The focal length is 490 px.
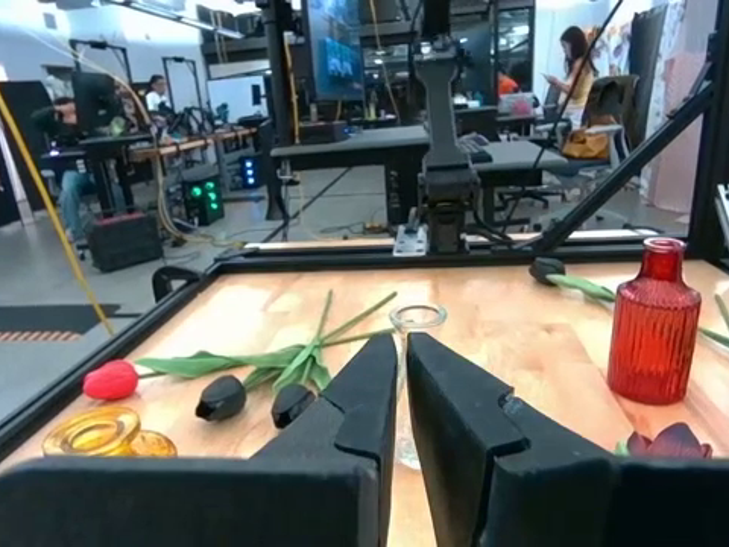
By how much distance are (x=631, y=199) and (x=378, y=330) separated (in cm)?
444.8

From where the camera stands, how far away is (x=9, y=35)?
15.229 ft

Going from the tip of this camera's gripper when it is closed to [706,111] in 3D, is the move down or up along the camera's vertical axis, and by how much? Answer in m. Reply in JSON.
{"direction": "up", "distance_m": 0.231}

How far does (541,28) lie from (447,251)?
434.6 centimetres

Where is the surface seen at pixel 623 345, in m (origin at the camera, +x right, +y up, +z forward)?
(0.209, -0.058, 0.399)

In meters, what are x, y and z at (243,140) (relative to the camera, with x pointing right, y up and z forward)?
(-1.405, 1.541, 5.692)

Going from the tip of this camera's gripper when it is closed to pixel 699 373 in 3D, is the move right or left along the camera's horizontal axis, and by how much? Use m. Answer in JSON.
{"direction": "right", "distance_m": 0.285}

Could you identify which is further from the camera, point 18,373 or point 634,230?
point 18,373

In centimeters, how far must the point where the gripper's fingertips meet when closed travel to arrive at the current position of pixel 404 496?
24.7

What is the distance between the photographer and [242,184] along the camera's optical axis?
5751 millimetres

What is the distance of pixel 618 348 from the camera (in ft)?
1.329

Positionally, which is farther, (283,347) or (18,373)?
(18,373)

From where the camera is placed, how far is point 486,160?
130.2 centimetres

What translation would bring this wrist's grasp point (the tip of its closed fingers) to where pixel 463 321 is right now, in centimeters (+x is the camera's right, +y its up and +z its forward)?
(10.6, -3.5, 45.7)

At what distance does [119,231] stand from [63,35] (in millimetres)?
2574

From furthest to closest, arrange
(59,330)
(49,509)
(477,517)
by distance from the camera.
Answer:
(59,330) > (477,517) > (49,509)

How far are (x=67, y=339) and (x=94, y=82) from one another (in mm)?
2214

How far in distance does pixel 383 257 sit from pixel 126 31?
18.006 ft

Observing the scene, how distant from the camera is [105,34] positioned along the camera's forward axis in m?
4.952

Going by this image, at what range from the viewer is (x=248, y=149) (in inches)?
228.10

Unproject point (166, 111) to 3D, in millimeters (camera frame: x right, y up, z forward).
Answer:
(-1963, 1599, 4820)

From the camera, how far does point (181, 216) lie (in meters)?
4.774

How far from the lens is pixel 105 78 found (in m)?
3.821

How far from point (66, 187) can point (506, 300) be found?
4.407 metres

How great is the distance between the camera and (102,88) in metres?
3.805

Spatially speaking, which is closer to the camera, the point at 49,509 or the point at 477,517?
the point at 49,509

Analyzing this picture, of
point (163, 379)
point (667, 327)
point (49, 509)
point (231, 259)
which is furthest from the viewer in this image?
point (231, 259)
